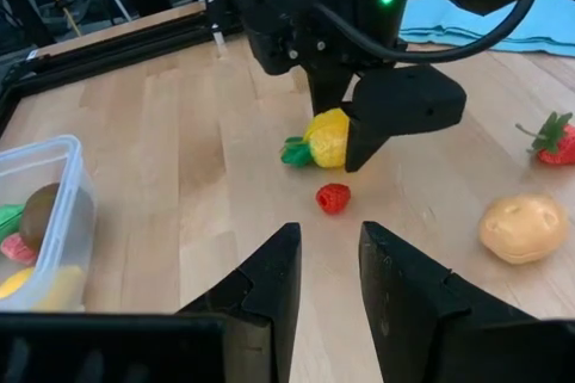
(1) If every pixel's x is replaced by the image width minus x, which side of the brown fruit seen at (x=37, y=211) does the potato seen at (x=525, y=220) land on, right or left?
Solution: left
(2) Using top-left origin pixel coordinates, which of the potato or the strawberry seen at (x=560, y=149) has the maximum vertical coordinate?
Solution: the potato
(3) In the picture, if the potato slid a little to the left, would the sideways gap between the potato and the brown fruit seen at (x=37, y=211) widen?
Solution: no
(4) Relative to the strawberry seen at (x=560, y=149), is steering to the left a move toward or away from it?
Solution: away from
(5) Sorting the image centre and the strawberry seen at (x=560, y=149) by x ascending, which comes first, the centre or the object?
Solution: the centre
